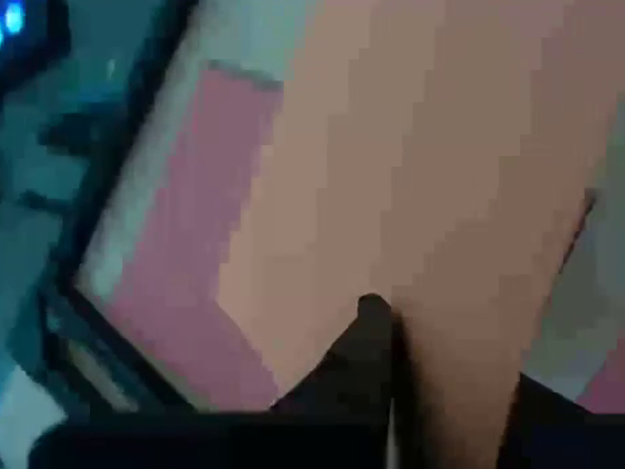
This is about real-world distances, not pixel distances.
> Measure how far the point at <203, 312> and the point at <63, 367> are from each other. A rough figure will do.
13 cm
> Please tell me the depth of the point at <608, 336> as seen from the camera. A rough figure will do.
21 cm
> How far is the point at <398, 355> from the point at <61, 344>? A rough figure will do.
36 cm
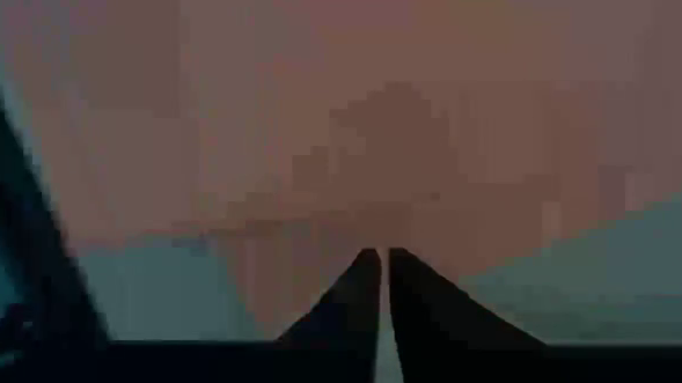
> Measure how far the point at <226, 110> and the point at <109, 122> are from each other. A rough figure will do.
4 cm
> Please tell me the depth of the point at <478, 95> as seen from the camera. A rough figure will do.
12 cm
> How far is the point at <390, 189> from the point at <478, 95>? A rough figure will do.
4 cm
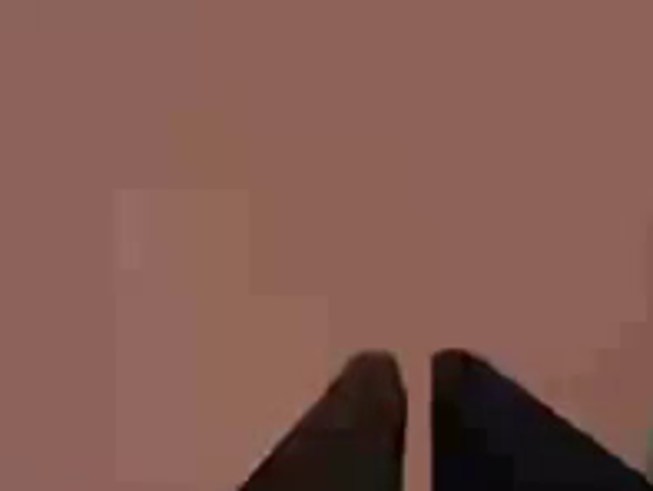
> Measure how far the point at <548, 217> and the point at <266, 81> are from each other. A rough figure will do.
7 cm
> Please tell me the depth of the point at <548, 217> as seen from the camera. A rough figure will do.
24 cm
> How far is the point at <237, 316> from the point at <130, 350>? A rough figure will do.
3 cm
